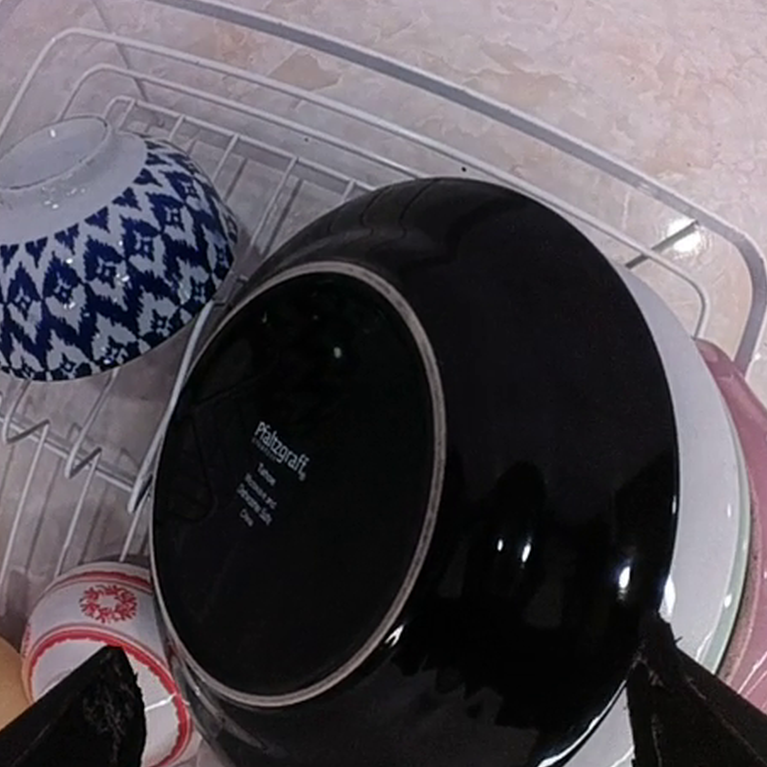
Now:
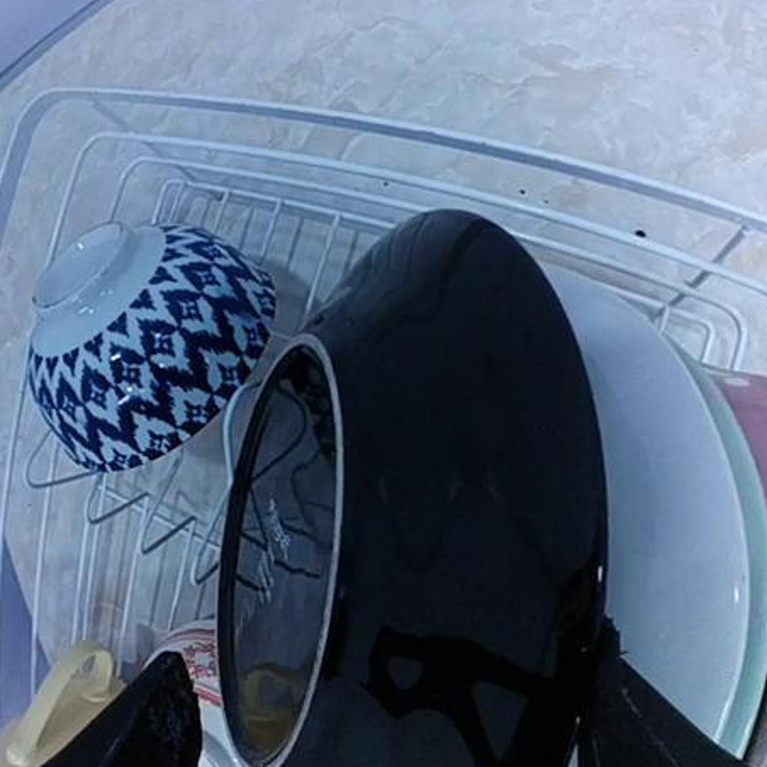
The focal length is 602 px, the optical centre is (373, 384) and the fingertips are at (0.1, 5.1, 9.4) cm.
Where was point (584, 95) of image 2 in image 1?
[531, 96]
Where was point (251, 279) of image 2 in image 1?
[220, 202]
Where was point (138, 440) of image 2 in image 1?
[94, 346]
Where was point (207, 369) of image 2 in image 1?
[180, 280]
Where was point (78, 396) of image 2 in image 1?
[39, 290]
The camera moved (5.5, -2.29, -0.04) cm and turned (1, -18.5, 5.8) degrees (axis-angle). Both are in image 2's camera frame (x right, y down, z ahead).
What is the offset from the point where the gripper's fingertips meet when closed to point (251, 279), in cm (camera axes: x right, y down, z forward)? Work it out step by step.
Match in image 1: (220, 202)
Lens distortion: small
With the camera's turn undone = (220, 202) rotated by (-1, 18.5, -5.8) degrees = (401, 225)
Shift in x = 401 - 251 = 150 px
Pixels from centre = 401 - 373 = 28 px
Depth = (focal length * move right - pixels from centre * move ahead) / shift = (602 * 5.5 - 28 * (-0.04)) / 150 = (3311 - (-1.12)) / 150 = 3312.12 / 150 = 22.1 cm
Right of the camera = (x - centre x) * depth / focal length = (251 - 373) * 22.1 / 602 = -4.5 cm
Down from the camera = (y - centre y) * depth / focal length = (279 - 384) * 22.1 / 602 = -3.9 cm
From the fingertips = (right, down, depth) - fingertips = (-4.5, -3.9, 22.1) - (0.1, 5.1, 9.4) = (-4.6, -9.0, 12.7) cm
Between the fingers? no
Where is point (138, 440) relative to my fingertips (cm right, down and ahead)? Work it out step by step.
Match in image 1: (94, 346)
Lens distortion: significant, but it mostly cancels in the depth
With the camera's turn undone = (94, 346) rotated by (-1, 18.5, -5.8) degrees = (304, 376)
Shift in x = 304 - 138 = 166 px
Pixels from centre = 304 - 373 = -69 px
Depth = (focal length * move right - pixels from centre * move ahead) / shift = (602 * 5.5 - (-69) * (-0.04)) / 166 = (3311 - 2.76) / 166 = 3308.24 / 166 = 19.9 cm
Right of the camera ≈ -8.2 cm
Down from the camera ≈ 2.0 cm
From the fingertips = (right, down, depth) - fingertips = (-8.2, 2.0, 19.9) - (0.1, 5.1, 9.4) = (-8.3, -3.1, 10.5) cm
Between the fingers? no
